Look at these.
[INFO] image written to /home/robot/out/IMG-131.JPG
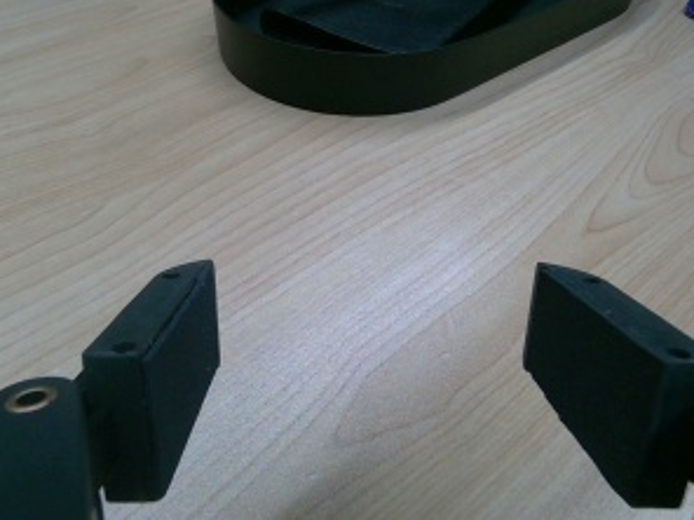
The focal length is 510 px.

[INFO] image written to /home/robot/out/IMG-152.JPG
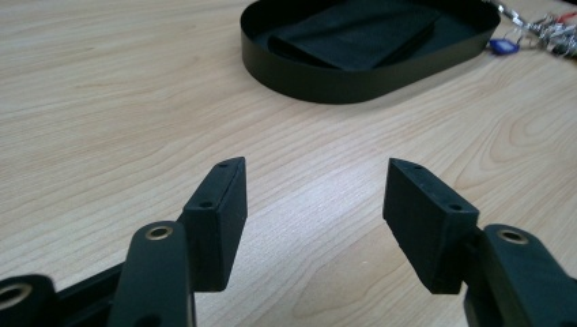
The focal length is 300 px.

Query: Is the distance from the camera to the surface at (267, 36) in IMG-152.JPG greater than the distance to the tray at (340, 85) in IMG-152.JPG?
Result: Yes
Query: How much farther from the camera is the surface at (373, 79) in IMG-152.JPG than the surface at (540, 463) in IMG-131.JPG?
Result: 0.086 m
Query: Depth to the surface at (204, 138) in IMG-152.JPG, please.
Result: 0.200 m
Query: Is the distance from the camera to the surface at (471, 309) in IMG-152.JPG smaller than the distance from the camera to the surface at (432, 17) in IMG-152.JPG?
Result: Yes
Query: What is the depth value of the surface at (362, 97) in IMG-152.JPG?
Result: 0.236 m
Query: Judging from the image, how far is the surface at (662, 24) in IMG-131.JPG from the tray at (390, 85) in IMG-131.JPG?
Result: 0.202 m
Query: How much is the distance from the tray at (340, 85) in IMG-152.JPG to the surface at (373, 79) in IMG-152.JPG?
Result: 0.027 m
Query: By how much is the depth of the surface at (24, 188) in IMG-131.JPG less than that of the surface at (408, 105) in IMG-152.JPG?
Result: 0.042 m
